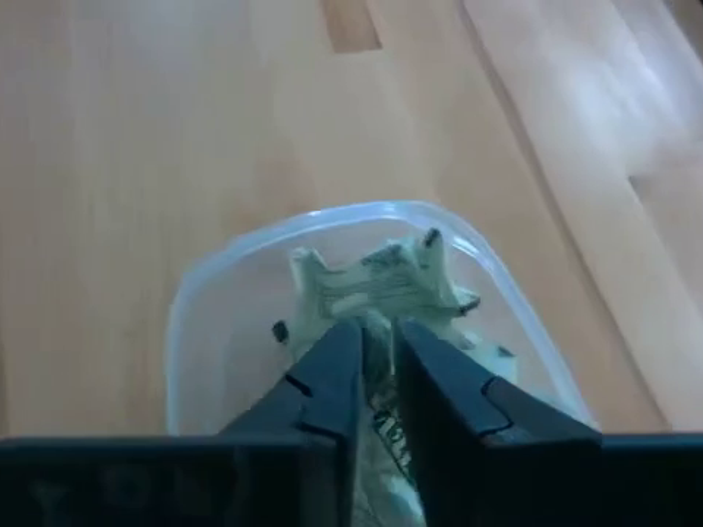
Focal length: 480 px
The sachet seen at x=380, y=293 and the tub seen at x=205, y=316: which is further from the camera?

tub

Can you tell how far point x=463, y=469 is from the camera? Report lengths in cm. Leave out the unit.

6.7

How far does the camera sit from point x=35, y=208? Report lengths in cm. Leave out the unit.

16.8

